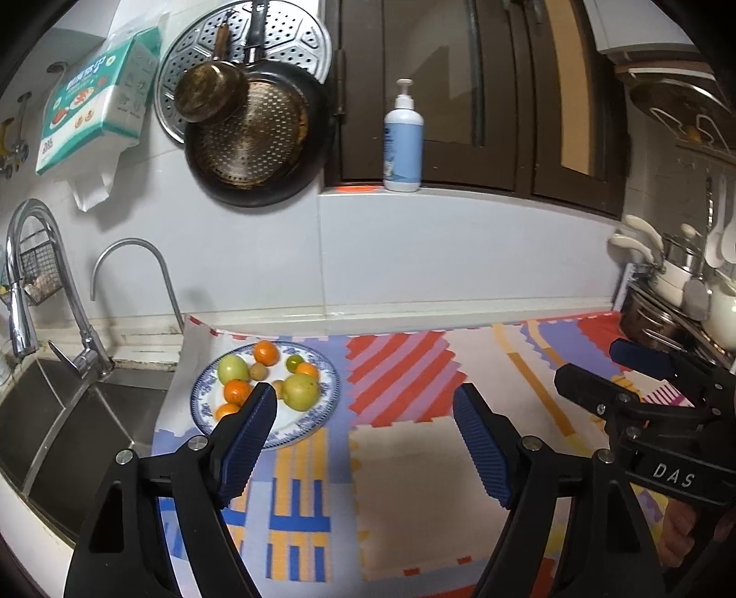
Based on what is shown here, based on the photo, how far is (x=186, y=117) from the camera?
0.24 m

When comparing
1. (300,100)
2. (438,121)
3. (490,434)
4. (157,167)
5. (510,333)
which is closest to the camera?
(490,434)

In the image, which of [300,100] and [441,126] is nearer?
[300,100]

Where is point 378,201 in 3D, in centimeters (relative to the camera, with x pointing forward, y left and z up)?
(40.3, -2.1, 16.8)

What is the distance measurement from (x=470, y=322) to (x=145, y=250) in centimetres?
62.5

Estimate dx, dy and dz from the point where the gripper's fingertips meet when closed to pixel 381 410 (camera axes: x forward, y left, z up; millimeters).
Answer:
(228, -23, -94)

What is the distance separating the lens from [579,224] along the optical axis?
433 millimetres

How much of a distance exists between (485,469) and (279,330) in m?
0.45

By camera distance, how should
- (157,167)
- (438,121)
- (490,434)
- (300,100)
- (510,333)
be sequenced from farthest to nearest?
1. (510,333)
2. (438,121)
3. (157,167)
4. (300,100)
5. (490,434)

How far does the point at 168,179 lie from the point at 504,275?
2.025ft

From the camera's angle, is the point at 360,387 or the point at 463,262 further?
the point at 463,262

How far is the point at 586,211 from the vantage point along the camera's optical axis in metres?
0.48

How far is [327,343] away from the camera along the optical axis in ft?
1.57

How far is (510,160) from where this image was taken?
43.5cm

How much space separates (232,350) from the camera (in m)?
0.44

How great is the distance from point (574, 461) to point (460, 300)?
1.515ft

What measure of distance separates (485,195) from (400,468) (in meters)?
0.45

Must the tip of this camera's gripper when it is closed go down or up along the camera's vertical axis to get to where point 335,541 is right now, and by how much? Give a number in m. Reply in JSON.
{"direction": "down", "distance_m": 0.182}

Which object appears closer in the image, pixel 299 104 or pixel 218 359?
pixel 299 104

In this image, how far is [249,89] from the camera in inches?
10.22

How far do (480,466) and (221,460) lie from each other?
8.2cm

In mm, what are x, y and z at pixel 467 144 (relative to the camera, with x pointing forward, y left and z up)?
(429, -190, 311)

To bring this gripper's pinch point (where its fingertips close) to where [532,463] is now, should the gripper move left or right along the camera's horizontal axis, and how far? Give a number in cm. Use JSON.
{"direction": "right", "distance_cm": 4.8}

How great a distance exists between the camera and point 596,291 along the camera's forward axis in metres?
0.52

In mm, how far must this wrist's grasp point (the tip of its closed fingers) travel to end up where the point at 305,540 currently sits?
204

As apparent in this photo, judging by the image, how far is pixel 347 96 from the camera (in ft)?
1.21

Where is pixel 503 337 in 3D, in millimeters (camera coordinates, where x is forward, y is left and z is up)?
(491, -266, -48)
